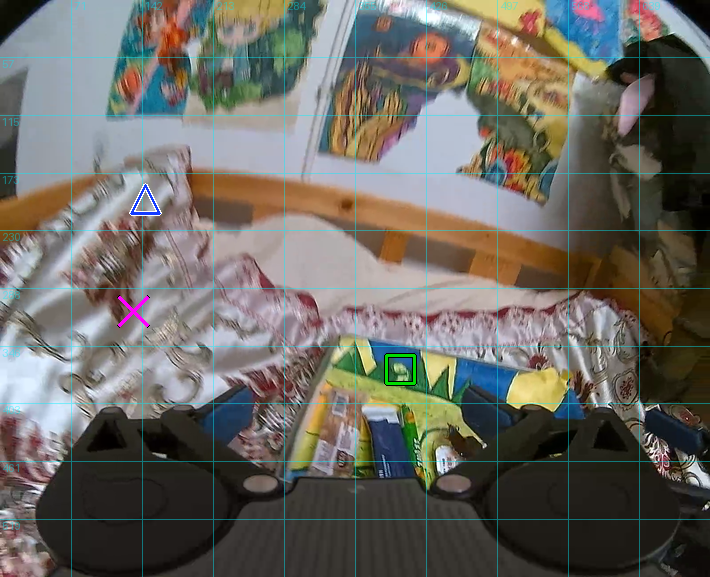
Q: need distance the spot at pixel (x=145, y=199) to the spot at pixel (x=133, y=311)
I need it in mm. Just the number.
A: 162
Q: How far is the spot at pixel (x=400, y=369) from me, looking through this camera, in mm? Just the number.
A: 447
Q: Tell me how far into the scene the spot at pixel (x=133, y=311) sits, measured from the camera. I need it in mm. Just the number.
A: 352
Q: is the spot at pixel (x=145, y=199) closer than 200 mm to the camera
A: No.
